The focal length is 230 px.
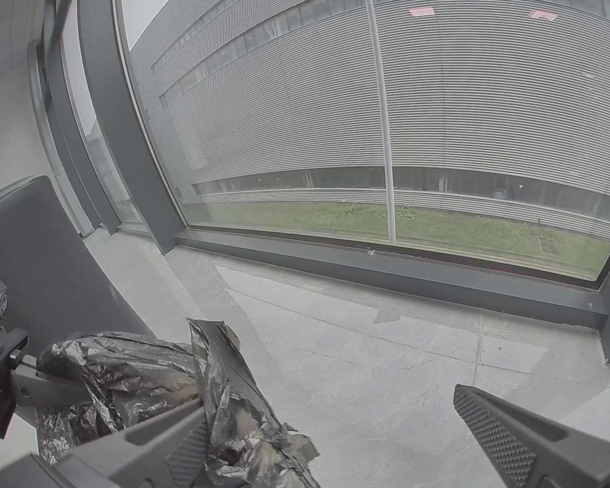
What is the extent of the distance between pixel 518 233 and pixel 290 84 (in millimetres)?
546

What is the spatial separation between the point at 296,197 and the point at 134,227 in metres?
1.580

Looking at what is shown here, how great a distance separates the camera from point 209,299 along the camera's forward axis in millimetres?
607

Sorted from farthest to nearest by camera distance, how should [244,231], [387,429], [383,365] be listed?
[244,231] > [383,365] > [387,429]

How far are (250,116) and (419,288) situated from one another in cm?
55.9

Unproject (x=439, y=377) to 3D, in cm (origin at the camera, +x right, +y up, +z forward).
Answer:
(20.4, -20.2, 27.4)

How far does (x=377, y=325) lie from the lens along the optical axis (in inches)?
15.57

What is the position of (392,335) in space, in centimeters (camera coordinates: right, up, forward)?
(15.4, -16.2, 36.7)

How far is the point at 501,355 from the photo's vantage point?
0.260 m

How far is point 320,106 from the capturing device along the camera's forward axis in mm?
435

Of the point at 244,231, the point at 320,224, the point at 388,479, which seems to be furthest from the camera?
the point at 244,231

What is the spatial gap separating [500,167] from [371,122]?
24.5 cm

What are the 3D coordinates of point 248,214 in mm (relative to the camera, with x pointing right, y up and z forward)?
(-183, 97, 748)

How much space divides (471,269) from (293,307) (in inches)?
15.32

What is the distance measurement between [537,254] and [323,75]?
543 mm

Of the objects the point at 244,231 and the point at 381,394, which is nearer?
the point at 381,394

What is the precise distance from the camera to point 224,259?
0.776 m

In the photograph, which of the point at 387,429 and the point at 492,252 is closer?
the point at 387,429

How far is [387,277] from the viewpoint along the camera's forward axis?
0.450 metres

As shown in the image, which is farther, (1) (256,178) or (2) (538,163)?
(1) (256,178)

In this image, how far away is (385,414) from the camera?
0.256 meters

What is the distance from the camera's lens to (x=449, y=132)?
0.324 metres

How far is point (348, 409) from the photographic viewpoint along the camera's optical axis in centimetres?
27.9
